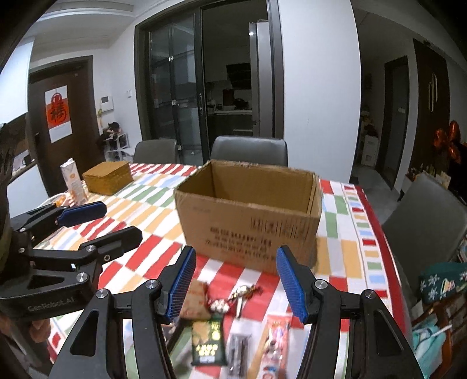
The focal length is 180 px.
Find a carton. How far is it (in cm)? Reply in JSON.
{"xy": [237, 211], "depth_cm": 25.3}
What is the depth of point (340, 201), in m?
0.509
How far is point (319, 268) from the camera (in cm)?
31.2
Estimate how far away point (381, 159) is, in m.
2.507
